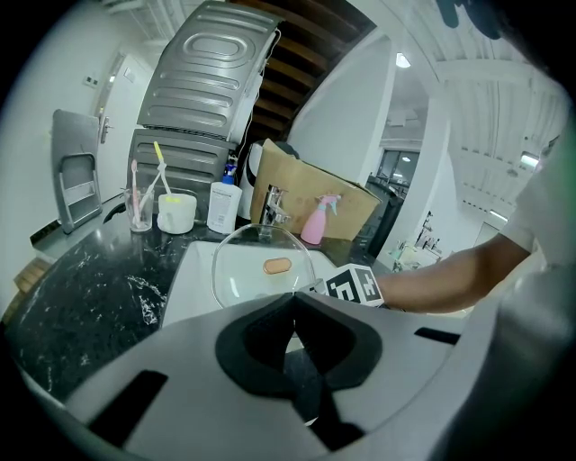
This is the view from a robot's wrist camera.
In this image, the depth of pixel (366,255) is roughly 0.6 m.
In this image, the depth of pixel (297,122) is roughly 1.9 m.
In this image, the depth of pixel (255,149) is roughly 1.3 m.
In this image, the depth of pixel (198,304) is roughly 0.2 m.
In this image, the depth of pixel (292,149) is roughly 1.3 m.
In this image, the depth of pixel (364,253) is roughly 0.6 m.
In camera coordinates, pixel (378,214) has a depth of 1.3 m.
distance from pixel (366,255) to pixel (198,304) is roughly 0.7 m
